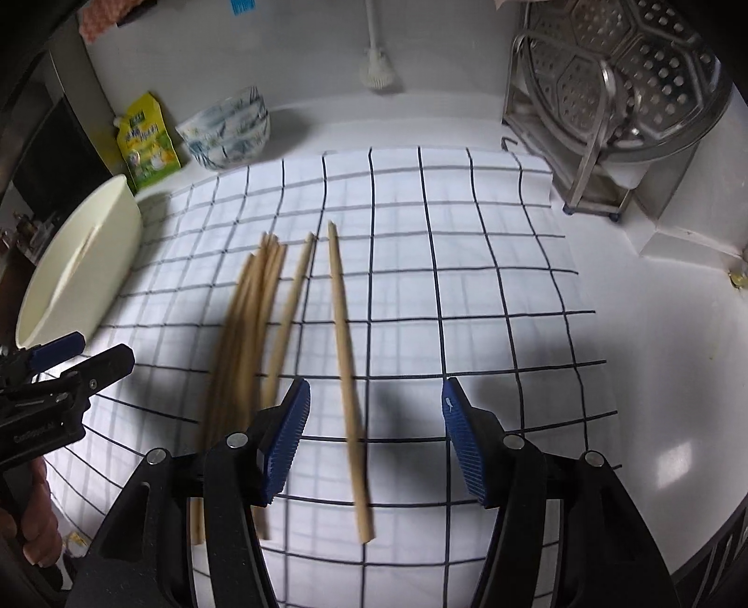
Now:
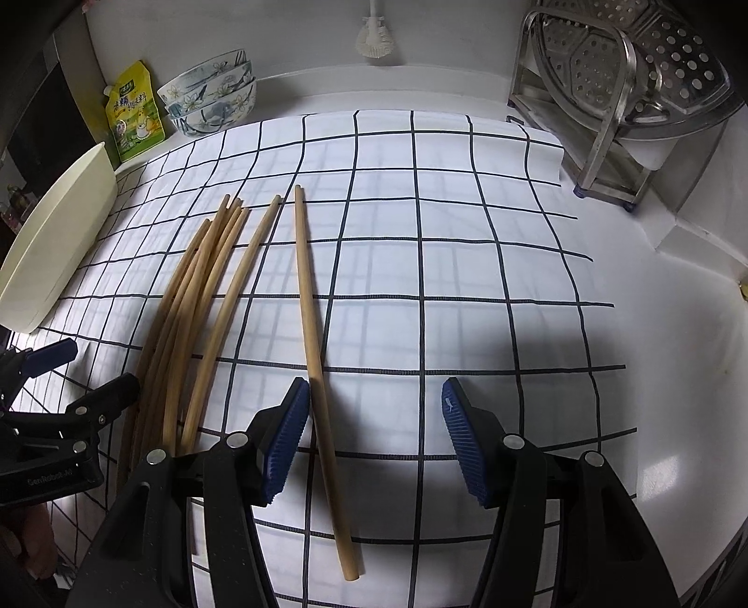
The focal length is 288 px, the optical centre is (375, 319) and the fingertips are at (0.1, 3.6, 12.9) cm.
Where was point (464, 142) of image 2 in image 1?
[466, 175]
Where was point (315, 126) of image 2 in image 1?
[335, 165]
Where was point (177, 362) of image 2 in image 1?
[242, 381]
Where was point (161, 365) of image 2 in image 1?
[226, 384]
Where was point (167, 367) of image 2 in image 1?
[233, 386]
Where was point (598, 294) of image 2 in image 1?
[582, 303]
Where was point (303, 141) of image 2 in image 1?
[324, 178]
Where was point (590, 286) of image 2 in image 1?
[575, 298]
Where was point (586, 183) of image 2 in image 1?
[574, 201]
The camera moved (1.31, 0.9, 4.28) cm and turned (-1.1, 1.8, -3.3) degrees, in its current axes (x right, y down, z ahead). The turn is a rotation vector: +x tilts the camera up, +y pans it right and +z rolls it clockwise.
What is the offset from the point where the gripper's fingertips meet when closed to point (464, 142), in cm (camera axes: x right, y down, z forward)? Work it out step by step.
Match in image 1: (466, 175)
Lens distortion: too large to triangulate
Depth ≈ 19.1 cm
Right of the camera ≈ 7.1 cm
Down from the camera ≈ -14.1 cm
From the fingertips = (right, down, depth) - fingertips = (7.1, -14.1, 19.1) - (0.1, 3.6, 12.9) = (7.0, -17.7, 6.2) cm
Between the fingers? no
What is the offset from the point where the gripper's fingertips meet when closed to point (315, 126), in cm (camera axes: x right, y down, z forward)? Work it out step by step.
Match in image 1: (335, 165)
Lens distortion: too large to triangulate
Depth ≈ 20.6 cm
Right of the camera ≈ -5.2 cm
Down from the camera ≈ -16.8 cm
From the fingertips = (right, down, depth) - fingertips = (-5.2, -16.8, 20.6) - (0.1, 3.6, 12.9) = (-5.3, -20.4, 7.7) cm
Between the fingers? no
